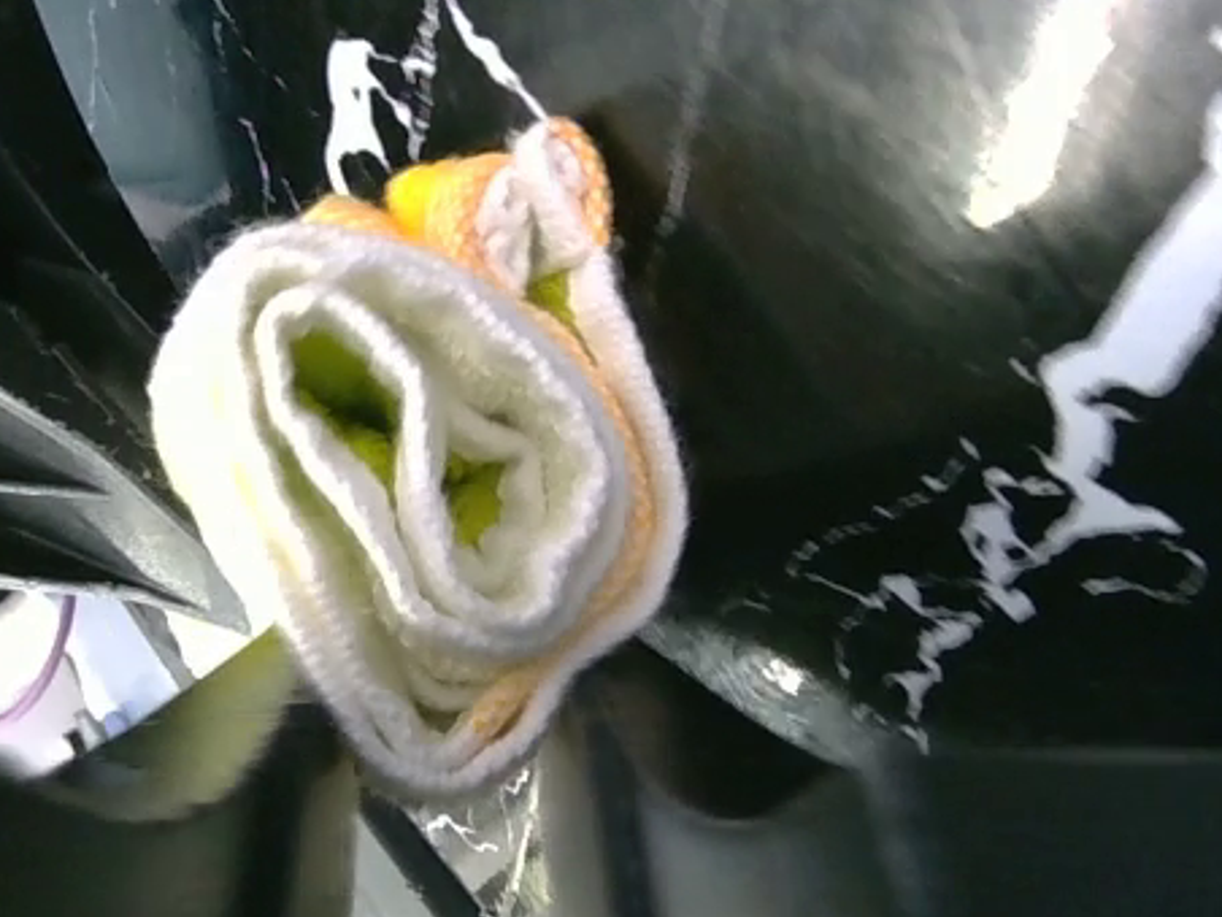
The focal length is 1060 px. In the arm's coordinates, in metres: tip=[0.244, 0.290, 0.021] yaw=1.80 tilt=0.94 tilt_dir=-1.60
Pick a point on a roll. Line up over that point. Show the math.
Roll: pixel (425, 501)
Where the gripper would land: (530, 524)
Offset right in the image ~ 0.027 m, after correcting for the viewing angle (in raw pixels, the point is left of the landing spot)
Offset up in the image ~ 0.044 m
Image right, in the arm's axes = (cos(yaw), sin(yaw)) = (cos(1.80), sin(1.80)) = (-0.227, 0.974)
Image up, in the arm's axes = (-sin(yaw), cos(yaw)) = (-0.974, -0.227)
Move = offset right * image right + offset up * image up = 0.027 * (-0.227, 0.974) + 0.044 * (-0.974, -0.227) = (-0.049, 0.016) m
New position = tip + move = (0.244, 0.290) + (-0.049, 0.016) = (0.195, 0.306) m
Length of the move = sqrt((-0.049)**2 + 0.016**2) = 0.052 m
Lined up to begin with (within 0.02 m)? 0.052 >= 0.02, so no
